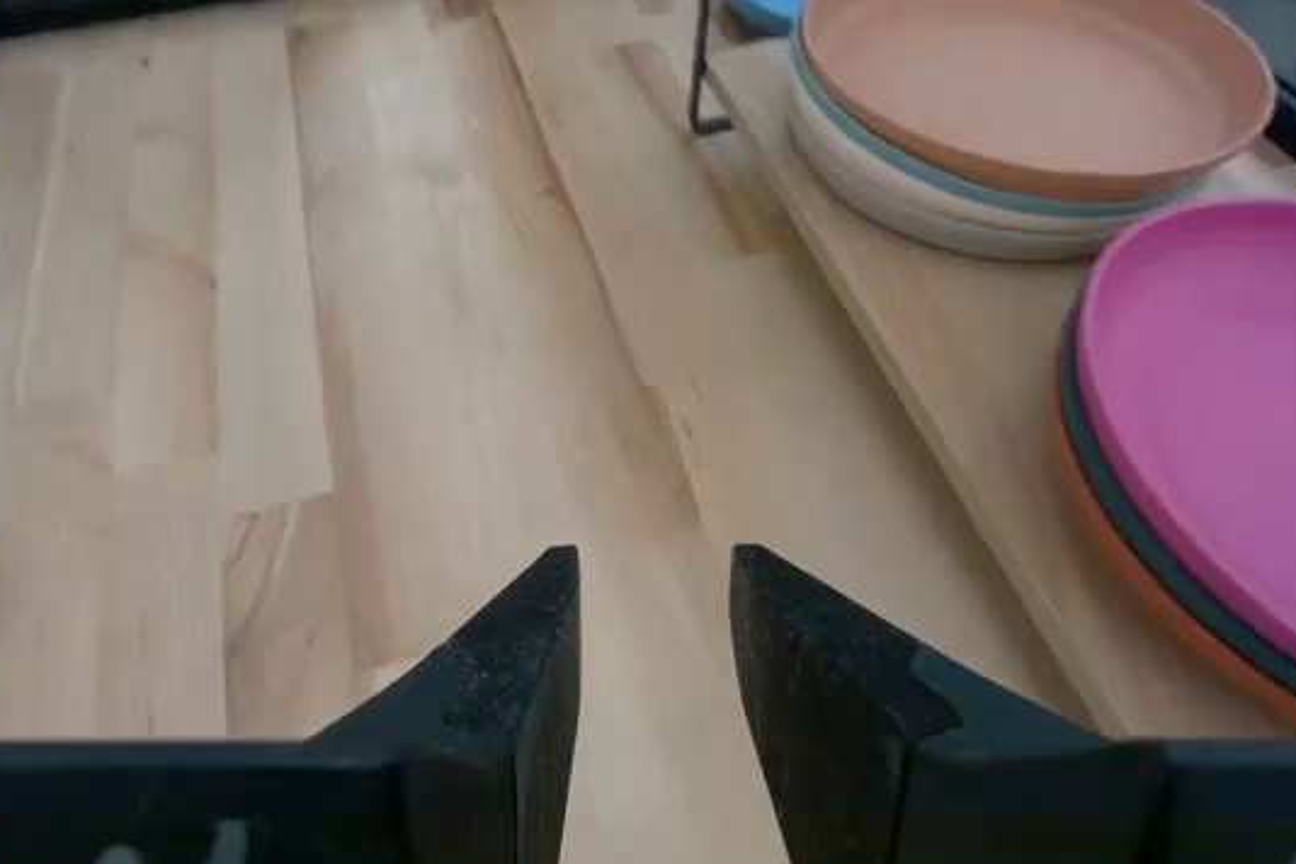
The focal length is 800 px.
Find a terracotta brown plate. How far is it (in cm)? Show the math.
Location: (1076, 98)
Endpoints: (838, 99), (1272, 99)
Size in pixels = 1272 − 838 = 434 px
Actual size ≈ 16.3 cm
Distance = focal length × actual size ÷ size in pixels = 800 × 16.3 ÷ 434 = 30.0 cm
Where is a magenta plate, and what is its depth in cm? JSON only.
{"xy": [1229, 297], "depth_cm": 27.9}
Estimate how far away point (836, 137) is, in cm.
31.9
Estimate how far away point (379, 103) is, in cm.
47.1
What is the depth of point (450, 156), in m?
0.442
